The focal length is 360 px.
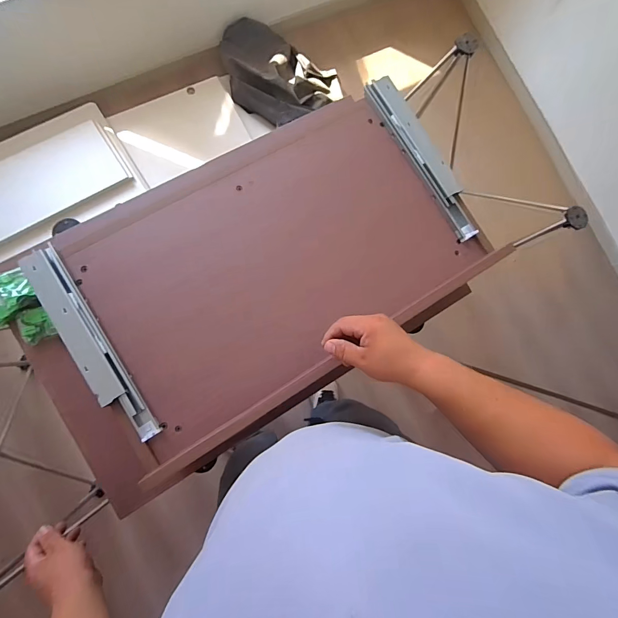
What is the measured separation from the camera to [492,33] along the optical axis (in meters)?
1.88

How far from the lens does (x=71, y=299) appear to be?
0.59 metres

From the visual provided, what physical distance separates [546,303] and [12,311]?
205.5 centimetres

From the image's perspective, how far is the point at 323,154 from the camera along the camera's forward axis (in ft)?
2.46

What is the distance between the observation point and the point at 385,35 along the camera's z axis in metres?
2.16

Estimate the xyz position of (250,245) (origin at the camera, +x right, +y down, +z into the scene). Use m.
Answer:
(-0.126, -0.136, 0.759)

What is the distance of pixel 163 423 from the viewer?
604mm

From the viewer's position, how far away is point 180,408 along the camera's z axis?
63.8 centimetres

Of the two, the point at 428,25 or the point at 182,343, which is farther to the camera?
the point at 428,25

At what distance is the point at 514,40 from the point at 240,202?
2.01 m

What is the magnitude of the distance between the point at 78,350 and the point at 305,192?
524 mm

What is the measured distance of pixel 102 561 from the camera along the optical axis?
1303 millimetres

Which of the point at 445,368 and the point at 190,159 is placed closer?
the point at 445,368

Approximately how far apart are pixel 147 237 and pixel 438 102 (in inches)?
40.96

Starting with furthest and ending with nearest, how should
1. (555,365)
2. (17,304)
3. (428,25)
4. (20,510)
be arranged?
(428,25) → (555,365) → (20,510) → (17,304)

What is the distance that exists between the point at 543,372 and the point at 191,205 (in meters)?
1.85

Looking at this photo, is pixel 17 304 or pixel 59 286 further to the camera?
pixel 17 304

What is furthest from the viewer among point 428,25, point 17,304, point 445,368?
point 428,25

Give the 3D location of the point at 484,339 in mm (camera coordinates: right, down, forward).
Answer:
(869, 149, 1760)

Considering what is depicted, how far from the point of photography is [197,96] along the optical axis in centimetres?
158.3

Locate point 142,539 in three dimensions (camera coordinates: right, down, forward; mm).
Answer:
(-590, 819, 1263)

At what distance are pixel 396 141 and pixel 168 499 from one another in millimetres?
1372

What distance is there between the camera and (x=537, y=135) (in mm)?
1916
